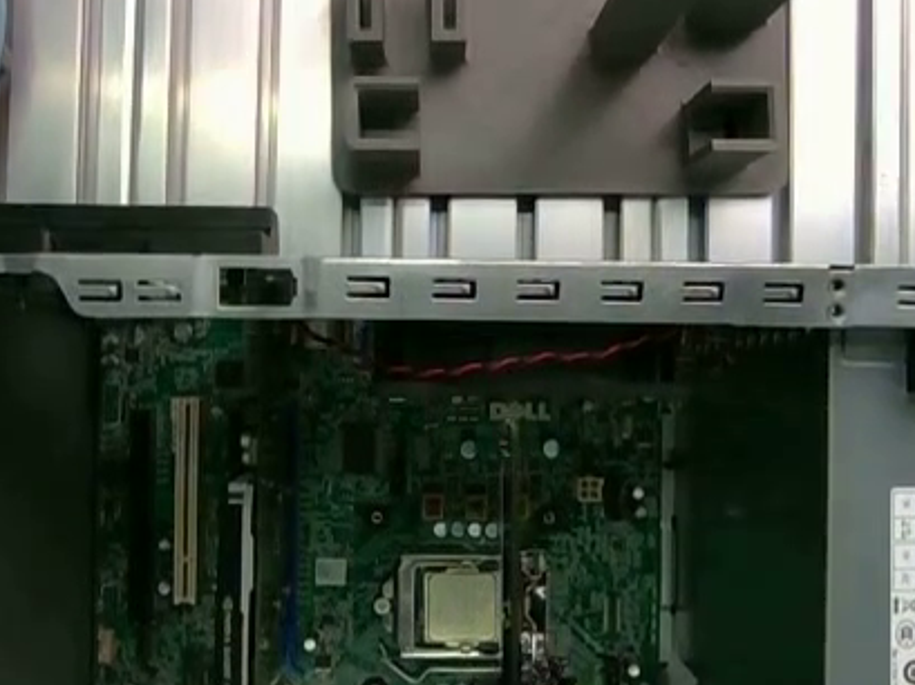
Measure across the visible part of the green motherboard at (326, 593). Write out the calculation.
Actual span ≈ 24.2 cm
Edges: (97, 590), (658, 598)
Span in pixels = sqrt((658 - 97)^2 + (598 - 590)^2) = 561 px
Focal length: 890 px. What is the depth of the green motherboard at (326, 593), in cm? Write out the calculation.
Distance from the camera = focal length * actual span / span in pixels = 890 * 24.2 / 561 = 38.4 cm
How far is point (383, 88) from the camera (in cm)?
35.6
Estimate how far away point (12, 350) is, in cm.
26.1
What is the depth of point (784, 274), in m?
0.235
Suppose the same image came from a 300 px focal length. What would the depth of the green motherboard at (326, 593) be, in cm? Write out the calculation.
Distance from the camera = focal length * actual span / span in pixels = 300 * 24.2 / 561 = 12.9 cm
